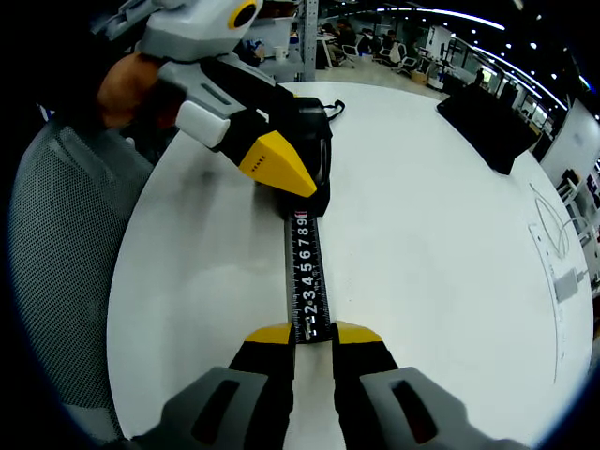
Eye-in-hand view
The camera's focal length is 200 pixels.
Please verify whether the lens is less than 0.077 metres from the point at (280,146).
Nope

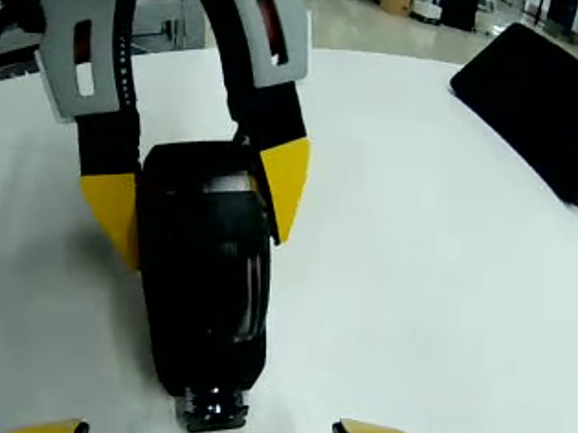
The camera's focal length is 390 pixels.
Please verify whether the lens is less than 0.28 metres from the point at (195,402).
Yep

